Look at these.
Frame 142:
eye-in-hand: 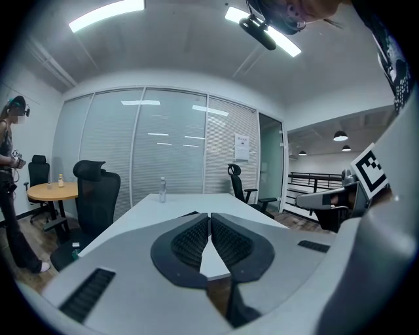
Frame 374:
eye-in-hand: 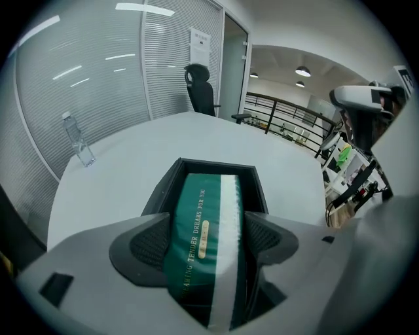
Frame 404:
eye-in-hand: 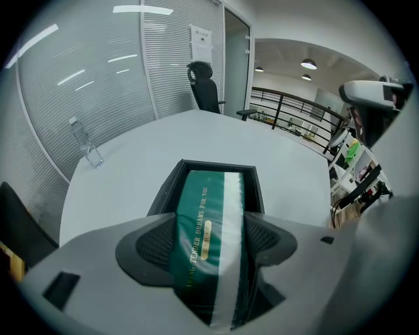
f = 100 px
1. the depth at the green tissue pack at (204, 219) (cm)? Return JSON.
{"value_cm": 8}
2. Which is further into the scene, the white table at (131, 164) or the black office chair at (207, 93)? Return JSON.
{"value": "black office chair"}
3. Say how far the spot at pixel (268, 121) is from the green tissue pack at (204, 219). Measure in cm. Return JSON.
{"value_cm": 307}
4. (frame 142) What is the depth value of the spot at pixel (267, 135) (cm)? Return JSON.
{"value_cm": 227}
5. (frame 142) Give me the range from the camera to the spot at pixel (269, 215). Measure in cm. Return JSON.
{"value_cm": 112}
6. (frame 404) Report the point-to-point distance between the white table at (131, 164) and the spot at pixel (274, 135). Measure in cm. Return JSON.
{"value_cm": 63}
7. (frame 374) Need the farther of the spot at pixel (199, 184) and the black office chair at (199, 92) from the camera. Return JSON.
{"value": "black office chair at (199, 92)"}
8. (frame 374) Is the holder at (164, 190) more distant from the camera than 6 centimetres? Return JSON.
{"value": true}
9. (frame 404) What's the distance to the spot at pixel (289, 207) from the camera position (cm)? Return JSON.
{"value_cm": 18}
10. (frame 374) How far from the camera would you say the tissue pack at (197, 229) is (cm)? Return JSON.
{"value_cm": 7}
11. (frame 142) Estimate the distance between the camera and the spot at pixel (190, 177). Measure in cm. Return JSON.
{"value_cm": 145}
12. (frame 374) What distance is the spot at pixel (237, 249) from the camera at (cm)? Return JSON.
{"value_cm": 6}
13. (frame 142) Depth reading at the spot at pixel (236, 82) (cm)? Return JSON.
{"value_cm": 173}
